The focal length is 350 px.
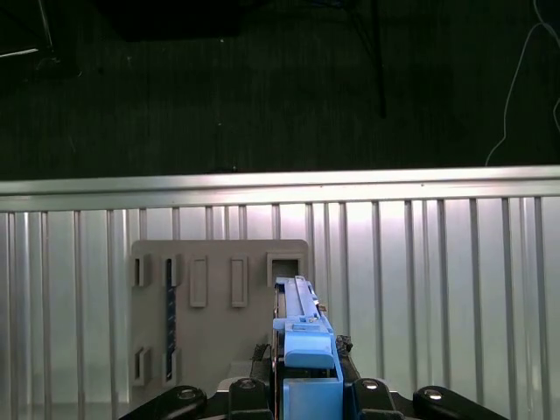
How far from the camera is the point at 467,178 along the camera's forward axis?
416 millimetres

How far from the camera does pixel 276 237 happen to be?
41.2cm

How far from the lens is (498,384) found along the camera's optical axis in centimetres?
41.1

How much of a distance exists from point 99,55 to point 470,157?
1408 mm

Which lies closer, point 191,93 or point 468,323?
point 468,323

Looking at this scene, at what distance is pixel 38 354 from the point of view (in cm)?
40.6

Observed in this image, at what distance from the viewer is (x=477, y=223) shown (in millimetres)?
416

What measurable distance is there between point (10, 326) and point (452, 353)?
0.53 meters

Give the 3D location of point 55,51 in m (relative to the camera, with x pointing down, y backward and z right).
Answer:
(-0.565, -1.187, -0.779)

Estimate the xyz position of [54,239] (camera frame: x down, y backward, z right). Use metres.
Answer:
(0.030, -0.409, -0.269)

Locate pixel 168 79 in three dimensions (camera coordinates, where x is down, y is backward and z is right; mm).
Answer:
(-489, -1248, -405)

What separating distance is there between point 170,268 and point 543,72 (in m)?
1.56

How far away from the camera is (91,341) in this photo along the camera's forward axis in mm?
407

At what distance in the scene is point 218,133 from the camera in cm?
124.7

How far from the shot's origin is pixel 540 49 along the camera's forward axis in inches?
50.86

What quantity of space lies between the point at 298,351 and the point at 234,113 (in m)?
1.21

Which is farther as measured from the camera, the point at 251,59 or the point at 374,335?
the point at 251,59

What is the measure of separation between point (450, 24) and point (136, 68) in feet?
3.83

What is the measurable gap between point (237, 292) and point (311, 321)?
0.25m

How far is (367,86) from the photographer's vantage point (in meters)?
1.26

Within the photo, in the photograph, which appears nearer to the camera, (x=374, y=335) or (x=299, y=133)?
(x=374, y=335)
